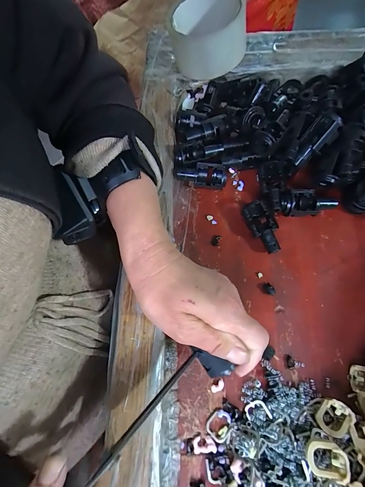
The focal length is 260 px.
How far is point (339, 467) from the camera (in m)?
0.17
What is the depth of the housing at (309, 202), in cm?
26.6
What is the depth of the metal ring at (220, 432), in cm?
20.7
